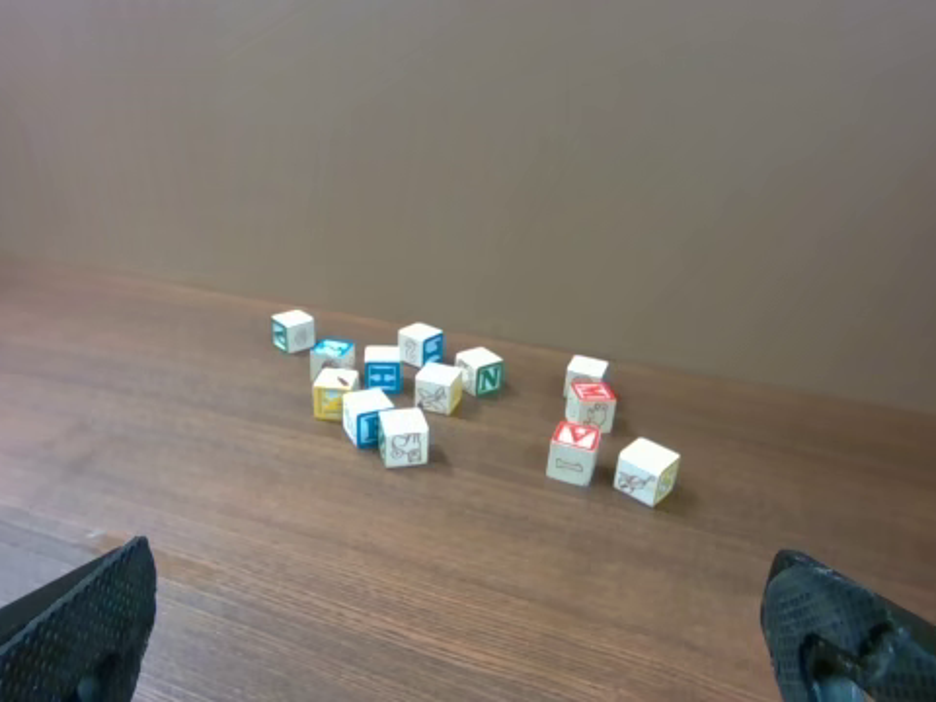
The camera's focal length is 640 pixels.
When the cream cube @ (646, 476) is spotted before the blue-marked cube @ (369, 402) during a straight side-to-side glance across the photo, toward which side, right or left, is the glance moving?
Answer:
Left.
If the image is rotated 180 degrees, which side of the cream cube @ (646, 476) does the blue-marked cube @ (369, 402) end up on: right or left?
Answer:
Right.
